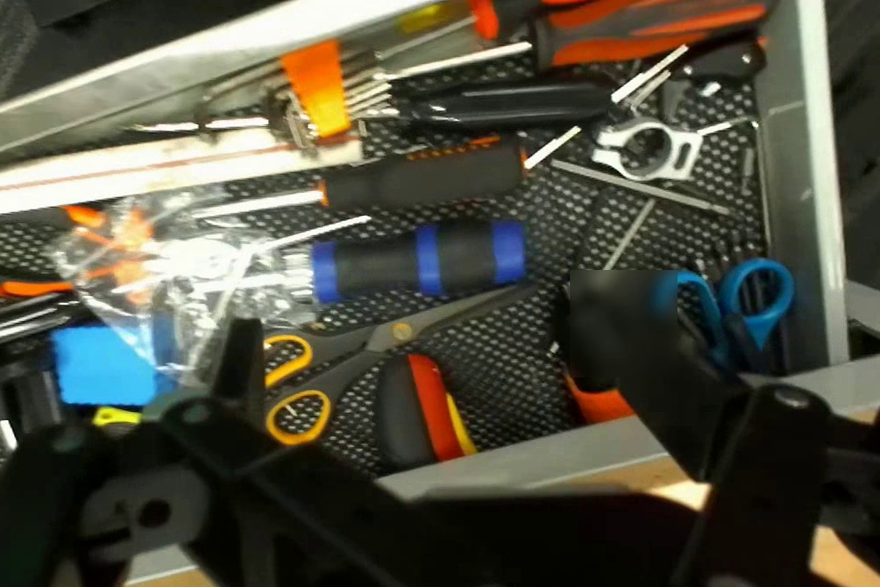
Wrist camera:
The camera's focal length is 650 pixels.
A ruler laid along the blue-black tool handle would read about 12cm.
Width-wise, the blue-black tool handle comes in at 4cm.
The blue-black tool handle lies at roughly 37cm from the camera.
